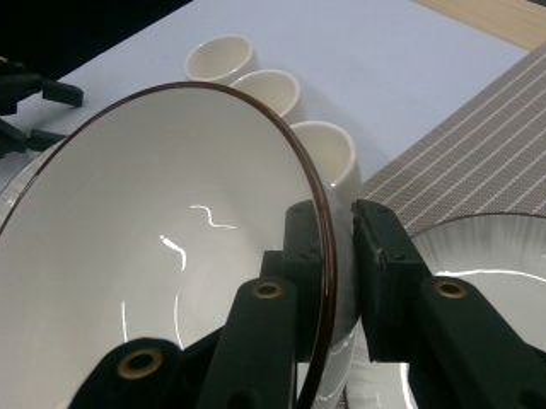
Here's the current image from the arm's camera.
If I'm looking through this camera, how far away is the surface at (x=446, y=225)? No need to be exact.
0.22 metres

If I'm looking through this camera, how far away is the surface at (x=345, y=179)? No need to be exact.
0.22 metres

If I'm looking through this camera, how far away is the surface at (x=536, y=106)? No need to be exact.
0.29 metres

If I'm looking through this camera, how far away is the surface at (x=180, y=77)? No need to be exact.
0.44 metres

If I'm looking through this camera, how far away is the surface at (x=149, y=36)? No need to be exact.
0.51 metres

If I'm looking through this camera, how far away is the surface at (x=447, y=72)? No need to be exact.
0.33 metres

